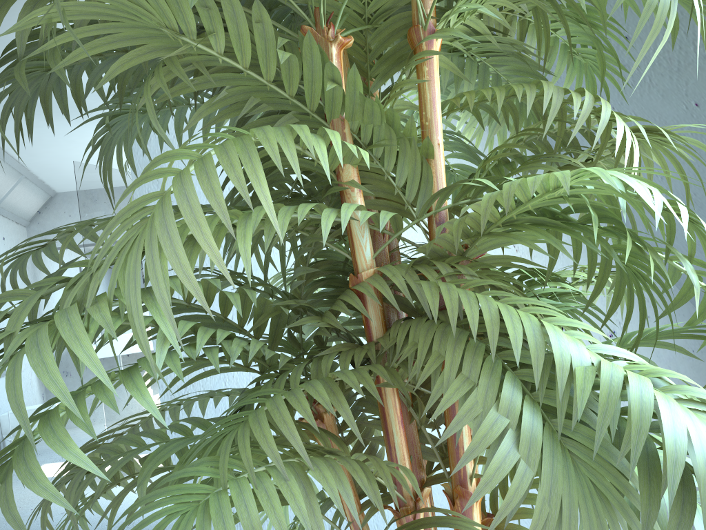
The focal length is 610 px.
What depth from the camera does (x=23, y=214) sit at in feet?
5.28

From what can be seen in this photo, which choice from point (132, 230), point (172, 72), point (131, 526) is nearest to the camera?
point (132, 230)

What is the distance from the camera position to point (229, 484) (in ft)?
1.48

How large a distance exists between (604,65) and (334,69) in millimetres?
460

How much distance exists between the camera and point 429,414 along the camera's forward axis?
2.43ft

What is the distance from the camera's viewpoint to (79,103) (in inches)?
28.2

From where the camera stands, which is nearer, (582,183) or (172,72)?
(582,183)

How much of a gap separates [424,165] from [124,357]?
4.14 feet

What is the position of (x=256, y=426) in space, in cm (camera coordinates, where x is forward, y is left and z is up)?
(49, 8, -13)

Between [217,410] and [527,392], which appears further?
[217,410]

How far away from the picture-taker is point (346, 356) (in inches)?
24.2

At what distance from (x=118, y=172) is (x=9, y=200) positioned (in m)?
0.28

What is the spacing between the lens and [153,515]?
45cm

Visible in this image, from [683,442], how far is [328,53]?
1.54ft

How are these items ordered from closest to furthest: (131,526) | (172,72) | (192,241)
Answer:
(192,241) < (172,72) < (131,526)

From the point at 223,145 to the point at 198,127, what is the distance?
1.31m

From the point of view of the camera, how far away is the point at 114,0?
49cm

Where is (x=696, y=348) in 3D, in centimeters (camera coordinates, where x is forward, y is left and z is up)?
(201, -113, -27)

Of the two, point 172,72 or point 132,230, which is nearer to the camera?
point 132,230

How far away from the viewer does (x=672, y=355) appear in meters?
1.98

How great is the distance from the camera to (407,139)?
62 centimetres

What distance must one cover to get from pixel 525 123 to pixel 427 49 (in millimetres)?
313

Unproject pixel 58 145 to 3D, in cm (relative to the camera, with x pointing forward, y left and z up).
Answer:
(164, 79, 32)
